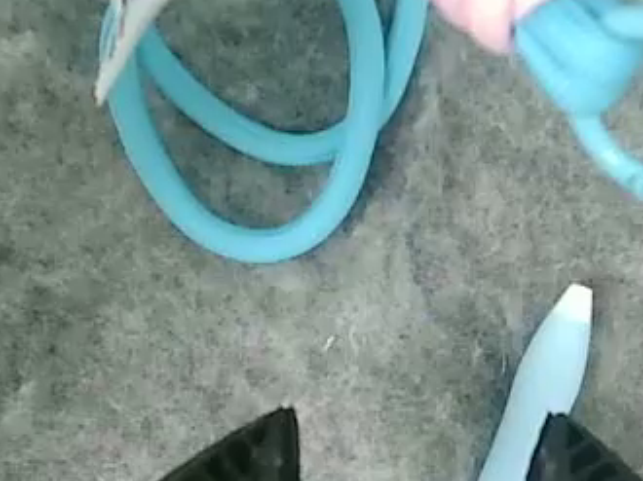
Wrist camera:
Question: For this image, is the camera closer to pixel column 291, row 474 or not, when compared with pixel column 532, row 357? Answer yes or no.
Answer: yes

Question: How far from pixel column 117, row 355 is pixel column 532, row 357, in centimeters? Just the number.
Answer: 7.4

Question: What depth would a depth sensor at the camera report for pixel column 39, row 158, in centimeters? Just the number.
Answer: 15.8

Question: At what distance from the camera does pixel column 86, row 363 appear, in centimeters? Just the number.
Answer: 16.0

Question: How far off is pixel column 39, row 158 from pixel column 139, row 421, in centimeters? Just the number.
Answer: 5.0

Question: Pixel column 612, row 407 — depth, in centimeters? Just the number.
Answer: 15.6

